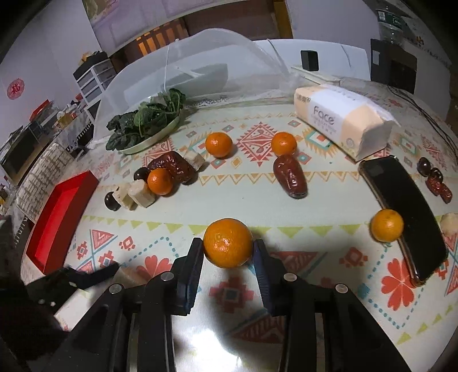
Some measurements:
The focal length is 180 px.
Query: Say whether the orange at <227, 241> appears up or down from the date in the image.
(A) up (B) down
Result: (B)
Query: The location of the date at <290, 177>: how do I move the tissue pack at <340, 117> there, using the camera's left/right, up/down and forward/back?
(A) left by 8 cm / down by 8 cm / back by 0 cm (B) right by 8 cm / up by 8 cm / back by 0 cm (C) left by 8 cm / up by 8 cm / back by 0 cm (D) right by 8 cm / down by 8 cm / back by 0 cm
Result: (A)
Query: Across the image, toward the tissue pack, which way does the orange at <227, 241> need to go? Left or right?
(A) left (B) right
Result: (B)
